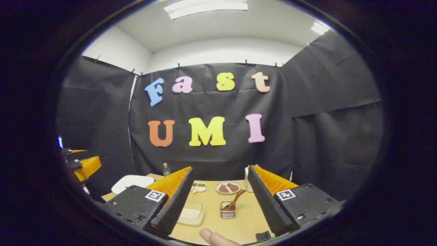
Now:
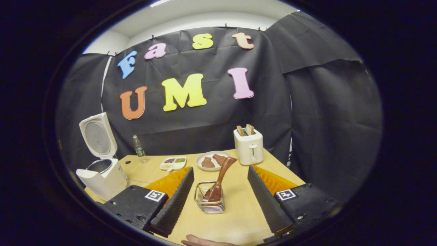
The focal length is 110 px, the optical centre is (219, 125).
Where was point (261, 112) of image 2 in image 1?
[268, 152]
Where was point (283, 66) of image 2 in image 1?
[293, 109]
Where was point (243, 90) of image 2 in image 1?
[257, 135]
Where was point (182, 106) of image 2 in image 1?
[205, 143]
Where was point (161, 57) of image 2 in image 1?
[188, 93]
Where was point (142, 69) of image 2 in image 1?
[170, 102]
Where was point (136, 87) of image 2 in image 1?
[164, 118]
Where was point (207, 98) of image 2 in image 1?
[226, 140]
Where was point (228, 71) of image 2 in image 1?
[245, 117]
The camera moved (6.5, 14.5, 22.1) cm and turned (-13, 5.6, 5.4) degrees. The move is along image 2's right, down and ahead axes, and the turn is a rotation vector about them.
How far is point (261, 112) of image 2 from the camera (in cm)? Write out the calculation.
In image 1: (268, 152)
Lens distortion: too large to triangulate
Depth: about 83.6 cm
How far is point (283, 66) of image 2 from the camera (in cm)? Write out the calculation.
In image 1: (293, 109)
Lens distortion: too large to triangulate
Depth: about 75.5 cm
